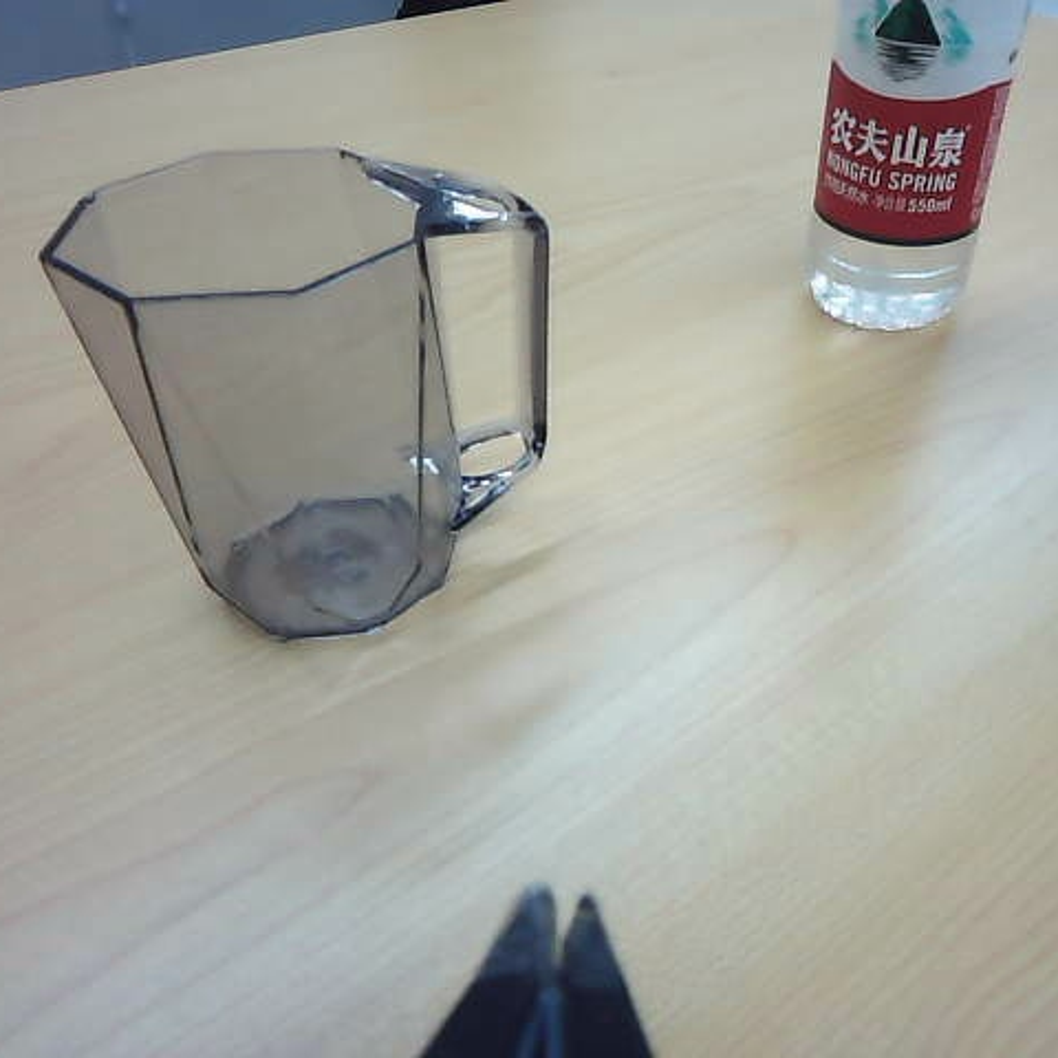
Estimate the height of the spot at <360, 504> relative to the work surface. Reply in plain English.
Its height is 4 cm.
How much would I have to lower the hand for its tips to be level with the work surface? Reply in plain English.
I'd estimate 10 cm.
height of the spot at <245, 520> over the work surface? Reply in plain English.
It's 4 cm up.
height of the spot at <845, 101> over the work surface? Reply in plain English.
Its height is 8 cm.
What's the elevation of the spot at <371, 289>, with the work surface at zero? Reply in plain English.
Its height is 10 cm.
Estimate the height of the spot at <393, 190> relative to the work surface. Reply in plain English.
It's 10 cm up.
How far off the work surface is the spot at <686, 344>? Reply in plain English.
It's 0 cm up.
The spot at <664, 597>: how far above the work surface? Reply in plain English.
Its height is 0 cm.
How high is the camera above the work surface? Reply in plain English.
It's 19 cm up.
